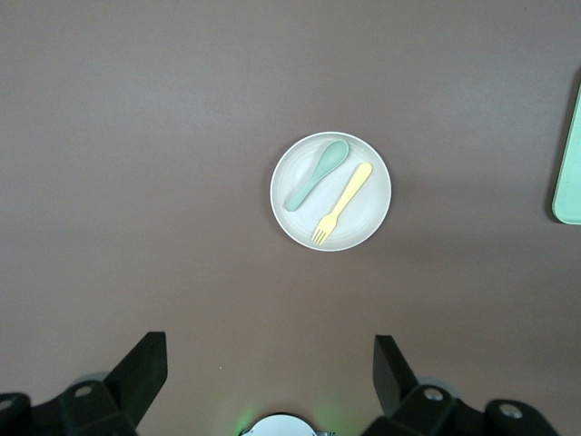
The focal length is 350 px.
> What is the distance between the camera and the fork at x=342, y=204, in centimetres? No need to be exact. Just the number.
60
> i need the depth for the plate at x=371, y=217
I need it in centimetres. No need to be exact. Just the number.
60
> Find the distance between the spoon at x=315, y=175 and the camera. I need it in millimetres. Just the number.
585
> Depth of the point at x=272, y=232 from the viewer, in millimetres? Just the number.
627
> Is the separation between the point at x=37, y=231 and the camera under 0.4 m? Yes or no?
No
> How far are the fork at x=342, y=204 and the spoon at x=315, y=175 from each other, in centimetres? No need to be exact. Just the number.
7
